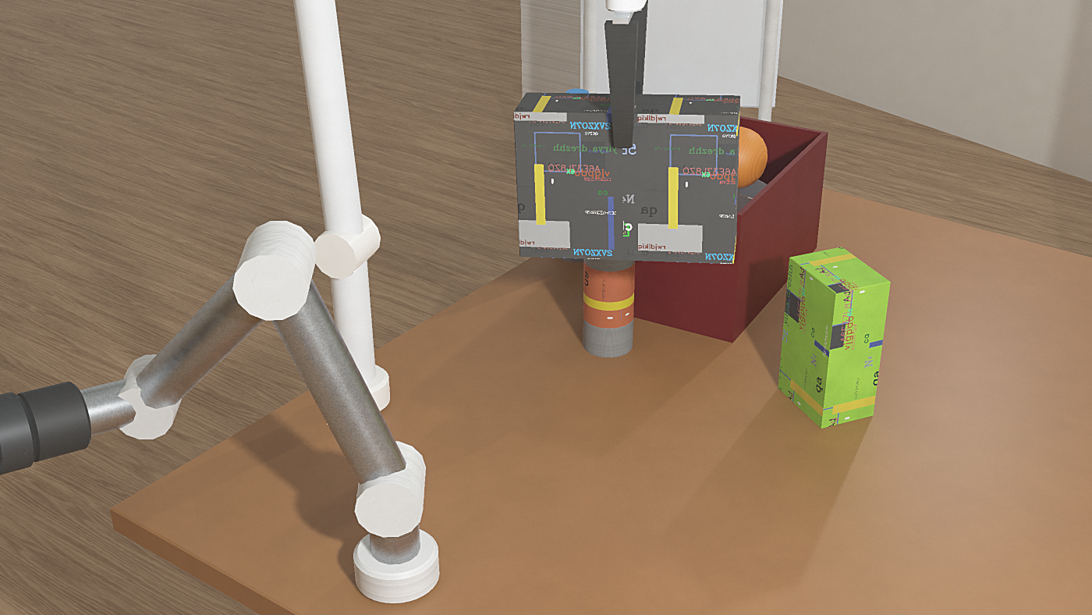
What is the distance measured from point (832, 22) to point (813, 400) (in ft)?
10.809

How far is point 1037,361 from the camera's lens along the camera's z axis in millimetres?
1599

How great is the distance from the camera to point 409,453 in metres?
1.218

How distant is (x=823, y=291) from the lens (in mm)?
1419

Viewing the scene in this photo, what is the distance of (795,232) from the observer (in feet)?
5.799

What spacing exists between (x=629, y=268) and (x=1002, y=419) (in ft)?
1.466

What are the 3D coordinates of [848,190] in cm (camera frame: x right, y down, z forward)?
(87.2, -33.6, 390.5)

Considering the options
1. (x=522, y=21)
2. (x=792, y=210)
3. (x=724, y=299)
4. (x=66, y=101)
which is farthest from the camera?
(x=66, y=101)

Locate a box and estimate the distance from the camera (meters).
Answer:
(832, 335), 1.421 meters

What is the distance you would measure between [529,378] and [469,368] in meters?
0.073

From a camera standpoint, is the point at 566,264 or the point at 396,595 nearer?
the point at 396,595

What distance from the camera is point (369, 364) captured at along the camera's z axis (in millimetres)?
1491

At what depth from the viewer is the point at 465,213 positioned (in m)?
3.783

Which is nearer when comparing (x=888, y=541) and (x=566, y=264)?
(x=888, y=541)

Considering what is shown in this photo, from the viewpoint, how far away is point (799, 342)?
148.6 centimetres

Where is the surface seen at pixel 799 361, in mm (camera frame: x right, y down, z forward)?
(280, 60, 1492)

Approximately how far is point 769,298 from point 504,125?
2746mm

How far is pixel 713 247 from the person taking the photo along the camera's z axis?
1263 millimetres
